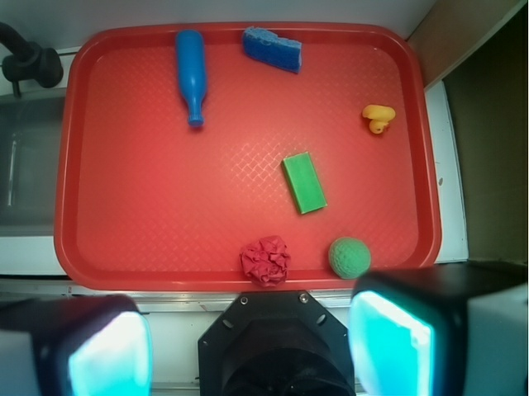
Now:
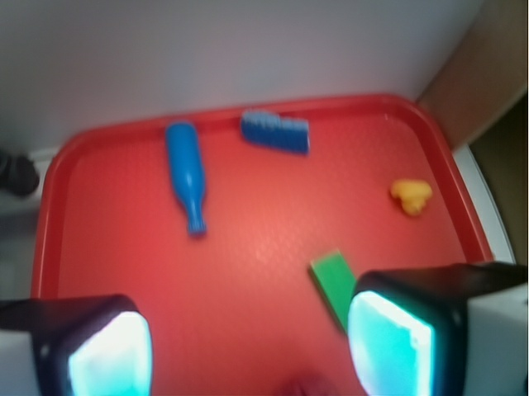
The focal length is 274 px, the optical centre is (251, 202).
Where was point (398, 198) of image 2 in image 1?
[367, 118]
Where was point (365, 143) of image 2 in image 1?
[350, 69]
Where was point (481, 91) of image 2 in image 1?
[455, 33]
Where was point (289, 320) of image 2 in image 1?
[261, 201]
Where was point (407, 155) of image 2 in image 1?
[384, 84]
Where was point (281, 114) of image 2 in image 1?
[279, 34]
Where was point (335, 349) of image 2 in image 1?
[292, 226]
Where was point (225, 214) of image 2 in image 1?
[220, 114]
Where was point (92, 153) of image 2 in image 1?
[112, 52]
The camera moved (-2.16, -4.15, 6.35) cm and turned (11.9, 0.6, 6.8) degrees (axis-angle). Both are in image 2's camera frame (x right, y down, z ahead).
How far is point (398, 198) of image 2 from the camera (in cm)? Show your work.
Same point in image 1: (367, 118)
Lens distortion: small
Corrected for the turn = (367, 118) rotated by (-11.9, -0.6, -6.8) degrees = (352, 165)
Disparity in x = 352 - 398 = -46 px
Pixels from centre = 352 - 251 = 101 px
Depth = (focal length * move right - pixels from centre * move ahead) / disparity = (274 * (-2.16) - 101 * 6.35) / (-46) = (-591.84 - 641.35) / (-46) = -1233.19 / (-46) = 26.8 cm
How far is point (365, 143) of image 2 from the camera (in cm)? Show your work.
Same point in image 1: (350, 69)
Lens distortion: small
Corrected for the turn = (350, 69) rotated by (-11.9, -0.6, -6.8) degrees = (327, 124)
Disparity in x = 327 - 365 = -38 px
Pixels from centre = 327 - 251 = 76 px
Depth = (focal length * move right - pixels from centre * move ahead) / disparity = (274 * (-2.16) - 76 * 6.35) / (-38) = (-591.84 - 482.6) / (-38) = -1074.44 / (-38) = 28.3 cm
